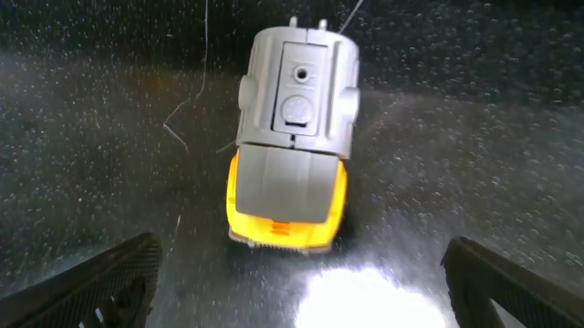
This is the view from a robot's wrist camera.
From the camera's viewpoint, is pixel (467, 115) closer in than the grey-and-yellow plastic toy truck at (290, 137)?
no
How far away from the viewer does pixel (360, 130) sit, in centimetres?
about 18.3 cm
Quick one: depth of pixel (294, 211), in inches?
about 4.4 in
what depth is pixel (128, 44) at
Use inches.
about 7.5 in
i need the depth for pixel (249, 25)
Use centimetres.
about 19.0 cm
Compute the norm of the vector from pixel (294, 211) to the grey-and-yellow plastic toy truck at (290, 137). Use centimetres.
about 2.8 cm
